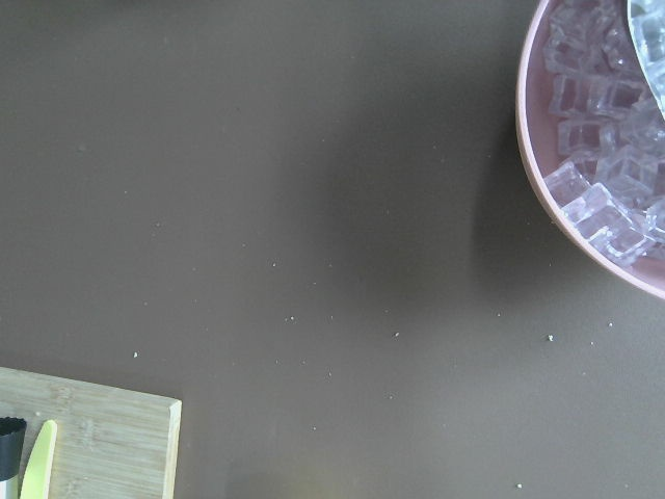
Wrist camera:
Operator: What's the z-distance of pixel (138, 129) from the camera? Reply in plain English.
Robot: I'd estimate 35.4 centimetres.
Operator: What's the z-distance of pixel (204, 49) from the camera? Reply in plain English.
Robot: I'd estimate 34.6 centimetres.
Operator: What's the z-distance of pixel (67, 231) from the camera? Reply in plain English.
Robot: I'd estimate 36.4 centimetres.
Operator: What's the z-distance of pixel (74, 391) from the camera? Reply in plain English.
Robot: I'd estimate 34.7 centimetres.
